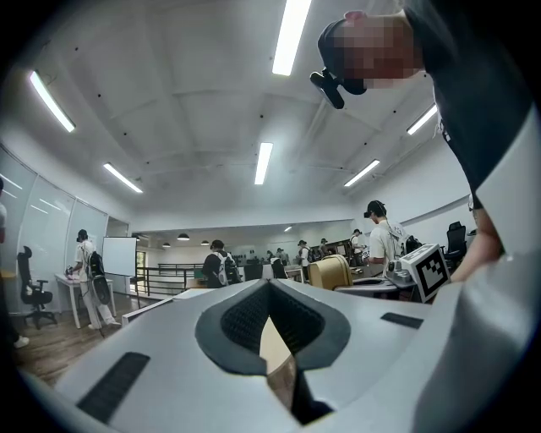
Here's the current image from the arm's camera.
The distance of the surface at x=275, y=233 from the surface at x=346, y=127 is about 4.92 meters.
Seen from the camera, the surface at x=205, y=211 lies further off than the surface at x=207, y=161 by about 0.60 meters.
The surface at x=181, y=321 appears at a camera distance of 0.06 meters.
